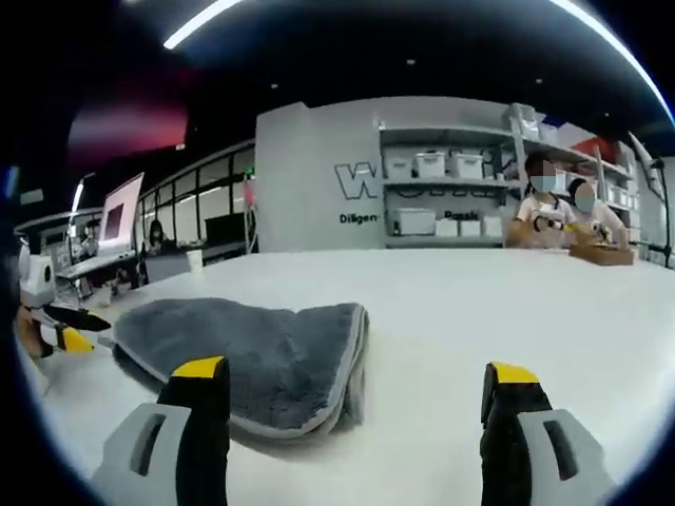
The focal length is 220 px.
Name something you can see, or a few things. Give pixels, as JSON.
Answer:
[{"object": "monitor", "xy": [116, 221]}]

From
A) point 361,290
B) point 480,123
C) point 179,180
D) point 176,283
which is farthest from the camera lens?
point 179,180

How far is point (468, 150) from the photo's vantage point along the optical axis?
7.462 ft

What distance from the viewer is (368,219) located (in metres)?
2.712

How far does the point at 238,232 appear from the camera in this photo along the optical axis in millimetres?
3421

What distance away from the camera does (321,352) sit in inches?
7.61

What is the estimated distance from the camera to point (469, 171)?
1.792 meters

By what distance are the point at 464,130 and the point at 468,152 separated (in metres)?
0.648

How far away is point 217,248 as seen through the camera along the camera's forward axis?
233.2cm

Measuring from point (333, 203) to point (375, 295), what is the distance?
8.132 feet

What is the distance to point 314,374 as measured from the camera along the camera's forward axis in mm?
166

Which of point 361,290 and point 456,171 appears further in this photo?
point 456,171

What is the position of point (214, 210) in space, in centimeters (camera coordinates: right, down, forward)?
(-267.7, -104.5, 373.1)

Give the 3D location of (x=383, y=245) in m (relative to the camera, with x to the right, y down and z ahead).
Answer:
(0.404, -0.223, 2.725)

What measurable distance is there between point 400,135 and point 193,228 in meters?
4.377

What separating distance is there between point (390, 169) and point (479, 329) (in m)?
2.139

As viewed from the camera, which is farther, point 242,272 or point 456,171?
point 456,171

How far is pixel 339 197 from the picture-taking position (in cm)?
272.6
